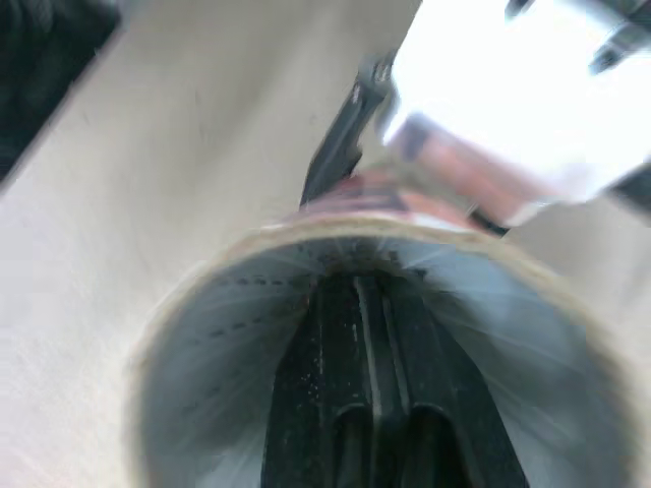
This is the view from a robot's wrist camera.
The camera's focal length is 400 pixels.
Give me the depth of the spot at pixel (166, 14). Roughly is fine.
I'd say 21 centimeters.
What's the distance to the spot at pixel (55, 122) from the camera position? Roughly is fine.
That's 20 centimeters.
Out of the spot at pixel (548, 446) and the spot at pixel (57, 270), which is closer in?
The nearer one is the spot at pixel (548, 446).
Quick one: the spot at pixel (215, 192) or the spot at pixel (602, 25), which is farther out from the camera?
I'd go with the spot at pixel (215, 192).
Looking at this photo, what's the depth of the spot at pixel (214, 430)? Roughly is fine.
About 7 centimeters.
